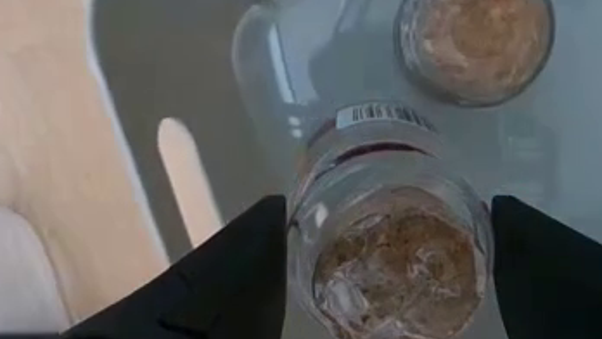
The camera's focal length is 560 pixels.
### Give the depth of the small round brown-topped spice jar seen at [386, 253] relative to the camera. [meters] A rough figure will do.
Approx. 0.09 meters

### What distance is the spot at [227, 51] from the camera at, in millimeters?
Approx. 196 millimeters

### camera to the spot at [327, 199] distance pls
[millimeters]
Approx. 95 millimeters

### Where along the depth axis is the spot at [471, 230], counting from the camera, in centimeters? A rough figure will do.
Approx. 9 centimeters

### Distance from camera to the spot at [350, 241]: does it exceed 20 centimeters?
Nope

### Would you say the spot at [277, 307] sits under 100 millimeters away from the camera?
Yep

